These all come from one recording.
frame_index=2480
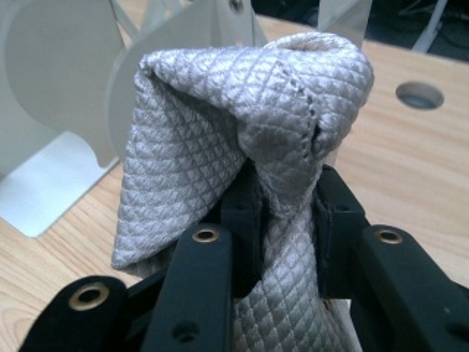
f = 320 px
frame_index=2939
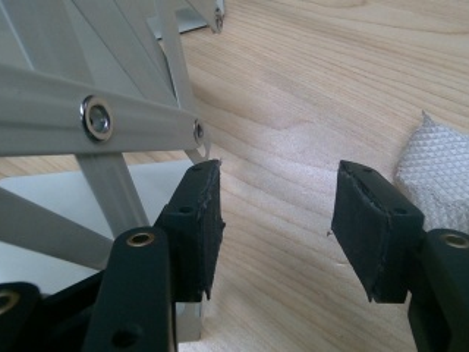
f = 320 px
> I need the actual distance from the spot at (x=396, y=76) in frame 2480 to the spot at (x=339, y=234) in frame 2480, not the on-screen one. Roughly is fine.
35 cm
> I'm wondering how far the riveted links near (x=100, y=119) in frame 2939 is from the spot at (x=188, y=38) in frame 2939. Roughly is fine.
17 cm
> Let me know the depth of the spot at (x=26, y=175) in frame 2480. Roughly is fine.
32 cm
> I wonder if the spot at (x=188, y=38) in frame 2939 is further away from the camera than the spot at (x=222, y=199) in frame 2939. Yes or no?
yes
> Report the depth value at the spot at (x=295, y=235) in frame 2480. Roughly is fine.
8 cm
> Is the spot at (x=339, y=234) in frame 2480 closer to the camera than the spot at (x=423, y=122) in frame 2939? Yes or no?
yes
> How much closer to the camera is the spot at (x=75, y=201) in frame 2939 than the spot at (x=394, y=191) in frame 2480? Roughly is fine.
8 cm
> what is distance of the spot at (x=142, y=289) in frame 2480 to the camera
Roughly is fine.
7 cm
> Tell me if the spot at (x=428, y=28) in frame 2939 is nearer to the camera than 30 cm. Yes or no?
yes
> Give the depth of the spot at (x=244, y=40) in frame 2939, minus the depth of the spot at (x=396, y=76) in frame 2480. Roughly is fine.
-15 cm
